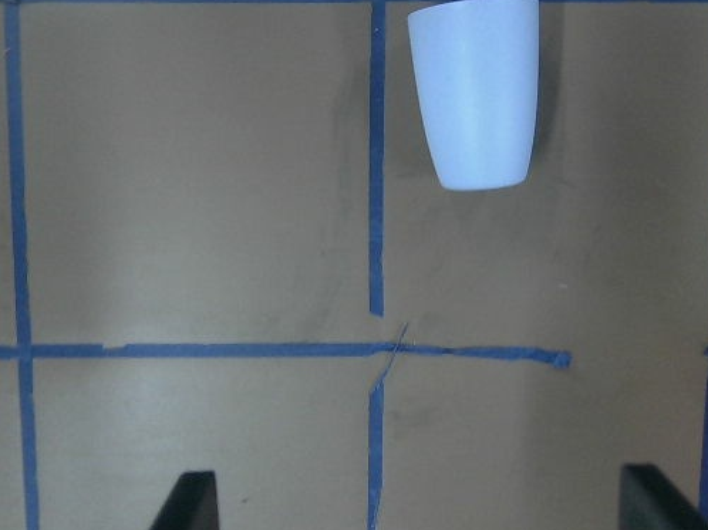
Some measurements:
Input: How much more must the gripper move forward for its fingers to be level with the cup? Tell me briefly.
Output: Approximately 9 inches.
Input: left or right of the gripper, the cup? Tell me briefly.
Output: It's right for the cup.
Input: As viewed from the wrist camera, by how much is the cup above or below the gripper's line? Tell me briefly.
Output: Jog 6 inches up.
